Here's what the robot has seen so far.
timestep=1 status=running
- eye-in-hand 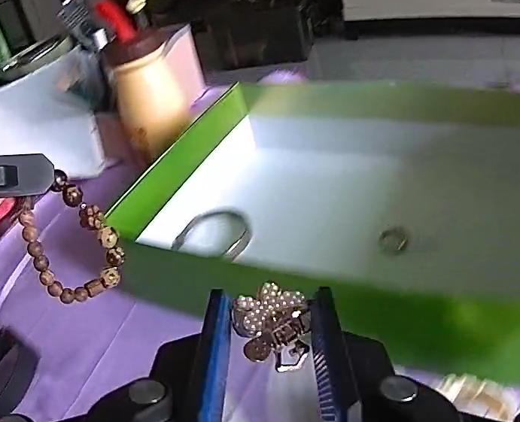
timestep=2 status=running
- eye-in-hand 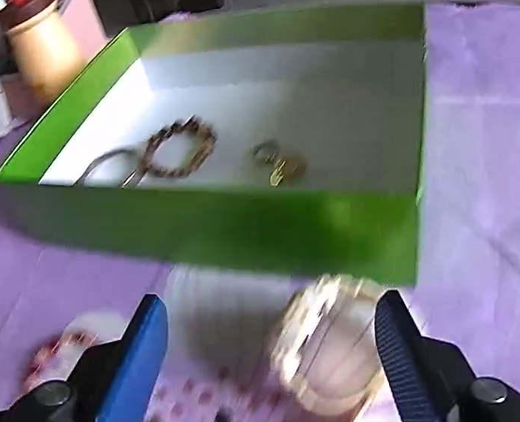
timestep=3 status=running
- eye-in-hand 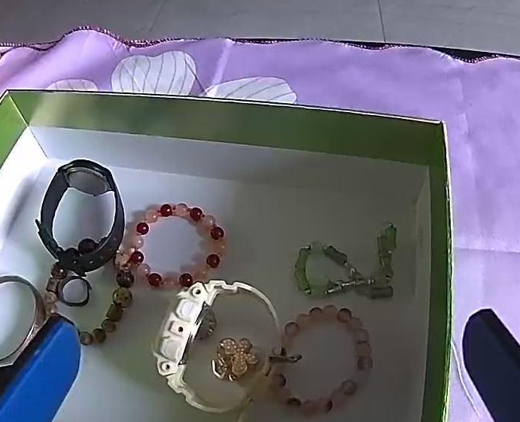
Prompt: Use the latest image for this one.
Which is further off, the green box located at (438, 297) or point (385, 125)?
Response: Point (385, 125).

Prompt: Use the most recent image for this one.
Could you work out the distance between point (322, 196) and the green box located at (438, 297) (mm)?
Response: Approximately 115 mm.

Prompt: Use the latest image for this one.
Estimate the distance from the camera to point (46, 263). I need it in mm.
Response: Approximately 277 mm.

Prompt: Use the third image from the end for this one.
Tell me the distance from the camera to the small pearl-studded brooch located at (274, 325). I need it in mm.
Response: Approximately 123 mm.

